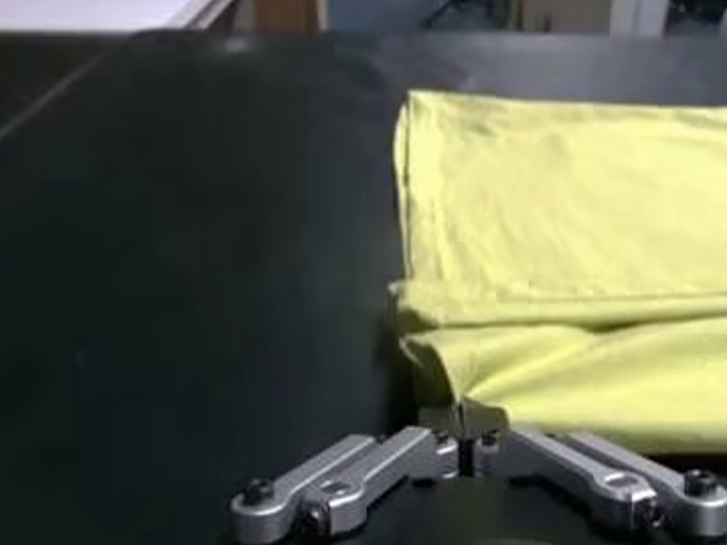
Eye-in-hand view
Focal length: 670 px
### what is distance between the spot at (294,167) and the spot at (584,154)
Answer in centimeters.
19 cm

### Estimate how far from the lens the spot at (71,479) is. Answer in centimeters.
25 cm

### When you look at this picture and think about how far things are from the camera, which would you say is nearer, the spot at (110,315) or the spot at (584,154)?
The spot at (110,315)

